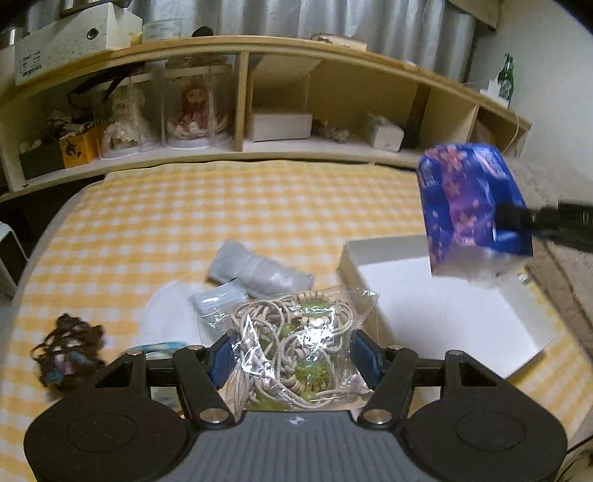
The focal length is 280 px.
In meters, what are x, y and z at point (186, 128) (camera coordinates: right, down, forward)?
(-0.272, -0.355, 0.590)

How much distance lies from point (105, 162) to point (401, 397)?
774mm

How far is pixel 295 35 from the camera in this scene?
648mm

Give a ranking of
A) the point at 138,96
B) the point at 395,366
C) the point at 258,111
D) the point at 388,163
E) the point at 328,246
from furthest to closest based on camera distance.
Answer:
the point at 388,163, the point at 258,111, the point at 138,96, the point at 328,246, the point at 395,366

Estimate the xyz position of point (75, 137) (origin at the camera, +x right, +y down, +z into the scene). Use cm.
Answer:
(-57.7, -34.9, 48.8)

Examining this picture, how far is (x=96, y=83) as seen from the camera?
41.8cm

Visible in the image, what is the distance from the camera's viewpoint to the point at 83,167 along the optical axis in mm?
535

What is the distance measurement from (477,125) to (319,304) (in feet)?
3.634

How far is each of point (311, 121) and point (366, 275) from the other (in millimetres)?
516

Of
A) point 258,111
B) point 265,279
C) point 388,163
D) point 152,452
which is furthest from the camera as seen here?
point 388,163

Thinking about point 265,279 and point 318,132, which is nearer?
point 265,279

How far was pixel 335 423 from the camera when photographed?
0.193ft

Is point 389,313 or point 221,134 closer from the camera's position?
point 389,313

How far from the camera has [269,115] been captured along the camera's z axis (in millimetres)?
638

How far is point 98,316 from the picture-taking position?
28.6 cm

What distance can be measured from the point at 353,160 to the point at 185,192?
44.5cm

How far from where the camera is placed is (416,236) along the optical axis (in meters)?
0.436

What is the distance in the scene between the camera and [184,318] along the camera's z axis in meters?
0.309

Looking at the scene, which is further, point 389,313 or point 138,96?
point 138,96

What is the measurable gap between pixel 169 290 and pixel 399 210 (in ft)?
1.577

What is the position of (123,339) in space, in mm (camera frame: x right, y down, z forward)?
(-206, 82, 280)

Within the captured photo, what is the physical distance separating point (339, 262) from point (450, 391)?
0.372 m

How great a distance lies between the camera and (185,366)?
0.278 feet
